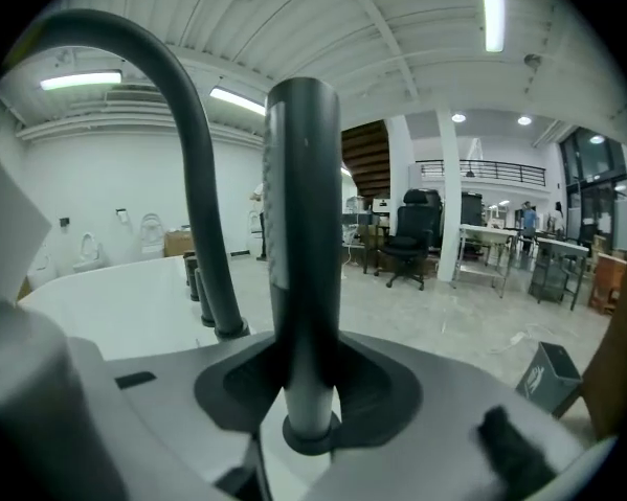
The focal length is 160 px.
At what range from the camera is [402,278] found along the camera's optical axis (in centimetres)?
207.2

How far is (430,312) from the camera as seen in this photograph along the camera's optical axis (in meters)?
1.21

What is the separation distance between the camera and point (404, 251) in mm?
1788

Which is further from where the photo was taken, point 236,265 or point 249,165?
point 249,165

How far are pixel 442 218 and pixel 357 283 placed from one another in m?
2.00

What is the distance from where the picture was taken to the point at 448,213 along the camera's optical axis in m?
1.80

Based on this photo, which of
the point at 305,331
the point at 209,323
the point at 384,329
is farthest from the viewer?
the point at 384,329

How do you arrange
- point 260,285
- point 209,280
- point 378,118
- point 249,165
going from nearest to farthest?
point 209,280
point 260,285
point 378,118
point 249,165

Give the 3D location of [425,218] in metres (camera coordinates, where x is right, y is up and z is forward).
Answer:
(1.561, 0.458, 1.933)

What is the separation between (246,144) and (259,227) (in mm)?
1986

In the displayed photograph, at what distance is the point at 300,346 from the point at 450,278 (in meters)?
2.69

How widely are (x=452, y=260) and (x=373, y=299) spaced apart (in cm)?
143.1

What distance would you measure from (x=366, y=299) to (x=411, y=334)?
58.9 centimetres

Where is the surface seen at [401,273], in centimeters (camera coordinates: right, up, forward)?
(122.6, -31.7, 203.7)

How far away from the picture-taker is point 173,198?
90.42 inches

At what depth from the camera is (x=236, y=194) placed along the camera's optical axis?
3264 mm

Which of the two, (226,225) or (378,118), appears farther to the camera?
(226,225)

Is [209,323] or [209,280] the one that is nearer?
[209,280]

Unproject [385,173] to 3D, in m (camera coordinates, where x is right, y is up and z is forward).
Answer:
(1.886, 2.028, 3.718)

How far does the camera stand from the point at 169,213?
2284 millimetres

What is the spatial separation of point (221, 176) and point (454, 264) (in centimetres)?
448.9

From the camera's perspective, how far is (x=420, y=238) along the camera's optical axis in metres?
1.83

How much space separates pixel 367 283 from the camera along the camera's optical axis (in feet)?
6.27
